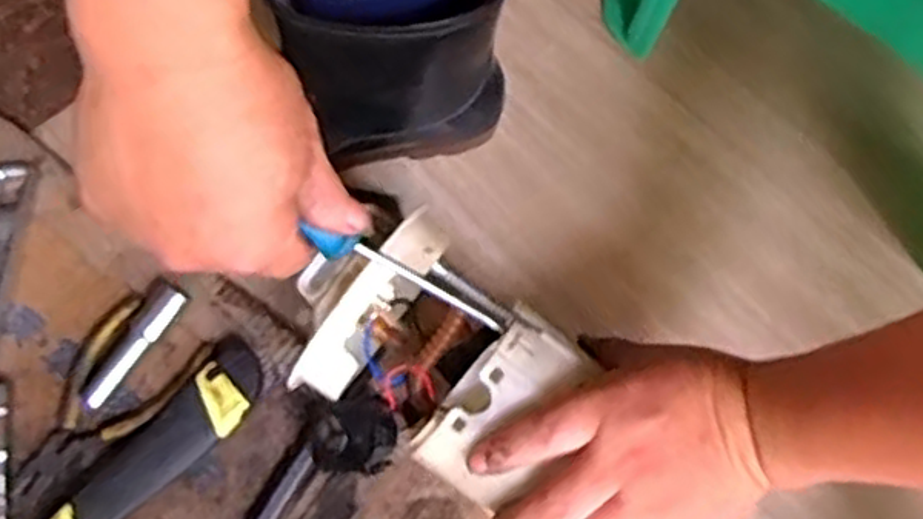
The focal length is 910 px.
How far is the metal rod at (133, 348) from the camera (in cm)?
54.8
